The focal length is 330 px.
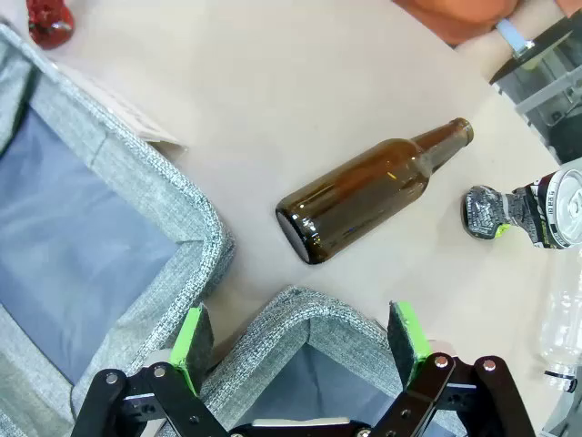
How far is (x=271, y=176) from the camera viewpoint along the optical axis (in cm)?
26.9

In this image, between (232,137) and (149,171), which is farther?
(232,137)

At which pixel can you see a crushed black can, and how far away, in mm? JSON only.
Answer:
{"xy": [532, 216], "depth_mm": 199}

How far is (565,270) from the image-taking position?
306 mm

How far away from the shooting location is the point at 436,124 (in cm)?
30.1

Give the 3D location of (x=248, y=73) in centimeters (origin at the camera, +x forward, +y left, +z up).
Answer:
(27.9, 3.9, 13.9)

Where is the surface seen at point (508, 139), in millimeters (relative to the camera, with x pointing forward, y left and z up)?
(315, -251, 99)

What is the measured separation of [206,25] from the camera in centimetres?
28.1

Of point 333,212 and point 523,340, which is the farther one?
point 523,340

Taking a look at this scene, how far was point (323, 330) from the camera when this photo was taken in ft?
0.78

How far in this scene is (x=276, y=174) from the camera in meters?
0.27

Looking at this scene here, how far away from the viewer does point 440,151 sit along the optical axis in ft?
0.83

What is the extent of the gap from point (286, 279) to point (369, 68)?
0.22 m

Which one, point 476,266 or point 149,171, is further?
point 476,266

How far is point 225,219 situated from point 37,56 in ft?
0.64

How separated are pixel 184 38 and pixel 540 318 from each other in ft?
1.60

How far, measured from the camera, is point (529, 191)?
0.20 m

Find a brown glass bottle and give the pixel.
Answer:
(373, 195)

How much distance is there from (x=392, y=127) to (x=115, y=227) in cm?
25.9
